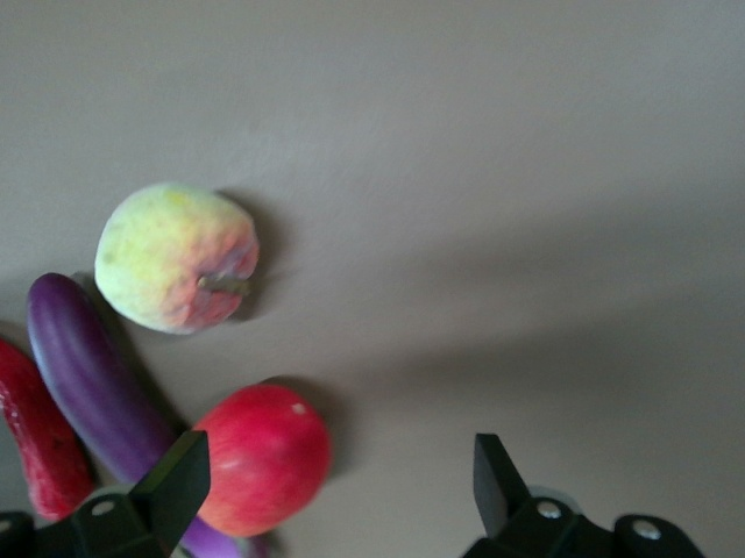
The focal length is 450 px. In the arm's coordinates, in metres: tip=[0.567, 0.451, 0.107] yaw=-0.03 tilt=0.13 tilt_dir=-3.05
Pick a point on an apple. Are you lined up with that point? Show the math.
Apple: at (263, 458)
Going straight down, the gripper lands at: (379, 355)
Gap right in the image ~ -0.051 m
Gap up in the image ~ -0.035 m
Image right, in the arm's axes = (cos(yaw), sin(yaw)) = (cos(-0.03), sin(-0.03)) = (1.000, -0.030)
Image up, in the arm's axes = (-sin(yaw), cos(yaw)) = (0.030, 1.000)
Move = gap right * image right + gap up * image up = -0.051 * (1.000, -0.030) + (-0.035) * (0.030, 1.000) = (-0.052, -0.033) m
New position = tip + move = (0.567, 0.451) + (-0.052, -0.033) = (0.515, 0.418) m
Length of the move = sqrt((-0.052)**2 + (-0.033)**2) = 0.062 m
Lined up (within 0.02 m)? 0.062 >= 0.02, so no
